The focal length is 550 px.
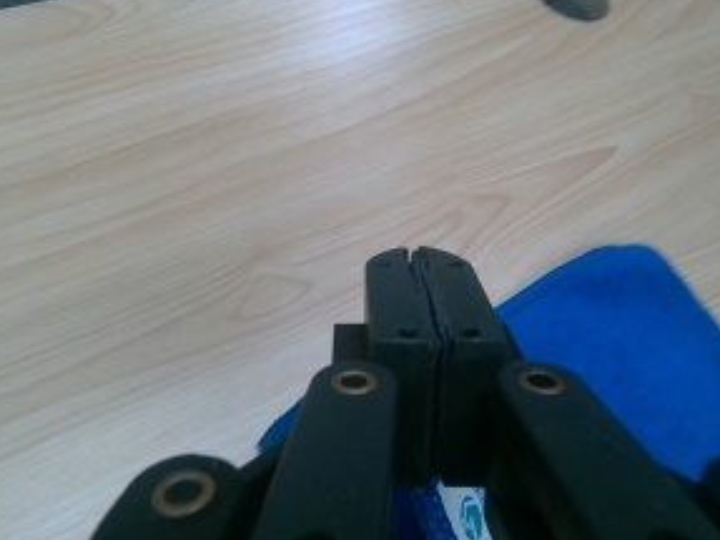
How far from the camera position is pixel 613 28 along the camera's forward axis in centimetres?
31.8

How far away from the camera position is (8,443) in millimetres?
168

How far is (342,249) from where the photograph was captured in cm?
21.9

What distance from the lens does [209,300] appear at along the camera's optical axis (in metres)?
0.20

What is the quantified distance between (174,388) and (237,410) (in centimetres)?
2.3

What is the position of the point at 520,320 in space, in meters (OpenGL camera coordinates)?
(0.063, -0.020, -0.215)

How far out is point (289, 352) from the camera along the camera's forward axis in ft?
0.64

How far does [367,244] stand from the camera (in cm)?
22.2

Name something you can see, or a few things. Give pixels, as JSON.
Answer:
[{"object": "white label", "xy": [470, 513]}]

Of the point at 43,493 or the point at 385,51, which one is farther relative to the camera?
the point at 385,51

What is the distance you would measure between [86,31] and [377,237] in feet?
0.55

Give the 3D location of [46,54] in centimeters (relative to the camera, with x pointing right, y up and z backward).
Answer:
(-14.1, 9.7, -24.0)

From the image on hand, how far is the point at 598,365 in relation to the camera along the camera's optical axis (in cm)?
20.9

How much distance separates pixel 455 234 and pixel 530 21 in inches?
6.24

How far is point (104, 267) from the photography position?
0.653 feet

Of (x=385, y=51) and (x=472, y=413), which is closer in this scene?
(x=472, y=413)

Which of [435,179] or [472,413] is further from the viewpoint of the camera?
[435,179]

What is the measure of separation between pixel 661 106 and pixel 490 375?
27.7cm
